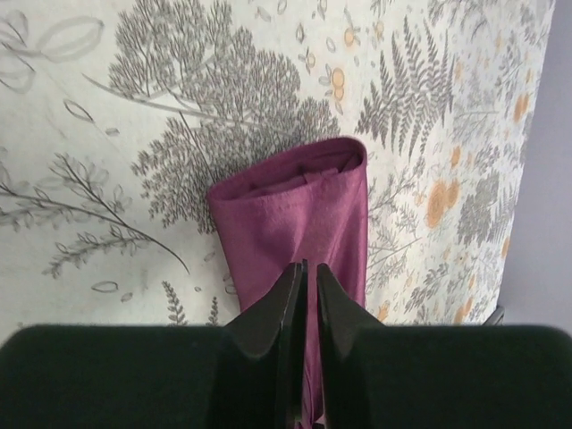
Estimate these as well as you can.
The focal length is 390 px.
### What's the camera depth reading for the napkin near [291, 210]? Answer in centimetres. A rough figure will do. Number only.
15

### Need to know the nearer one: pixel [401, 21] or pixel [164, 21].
pixel [164, 21]

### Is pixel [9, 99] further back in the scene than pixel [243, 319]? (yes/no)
yes

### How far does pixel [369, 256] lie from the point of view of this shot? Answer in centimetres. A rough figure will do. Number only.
27

